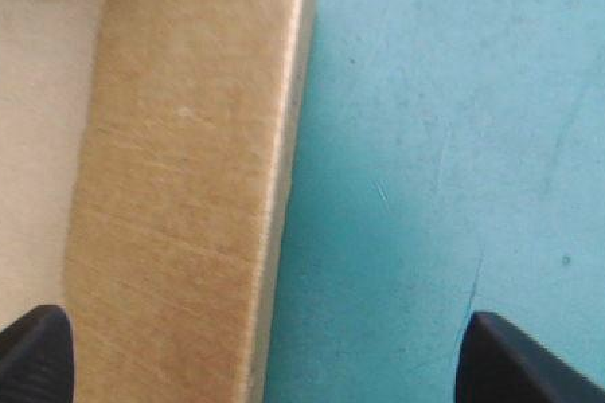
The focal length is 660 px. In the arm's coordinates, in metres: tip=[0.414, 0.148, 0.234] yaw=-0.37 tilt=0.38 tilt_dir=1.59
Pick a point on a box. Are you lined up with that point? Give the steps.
Box: pixel (66, 137)
Where the gripper would land: (314, 256)
Offset right in the image ≈ -0.105 m
Offset up in the image ≈ 0.047 m
Image right, in the arm's axes = (cos(yaw), sin(yaw)) = (cos(-0.37), sin(-0.37)) = (0.932, -0.362)
Image up, in the arm's axes = (-sin(yaw), cos(yaw)) = (0.362, 0.932)
Move = offset right × image right + offset up × image up = -0.105 × (0.932, -0.362) + 0.047 × (0.362, 0.932) = (-0.081, 0.082) m
Goal = tip + move = (0.414, 0.148) + (-0.081, 0.082) = (0.333, 0.230) m
Distance to move = √((-0.081)² + 0.082²) = 0.115 m
Lined up (within 0.02 m)? 0.115 ≥ 0.02, so no
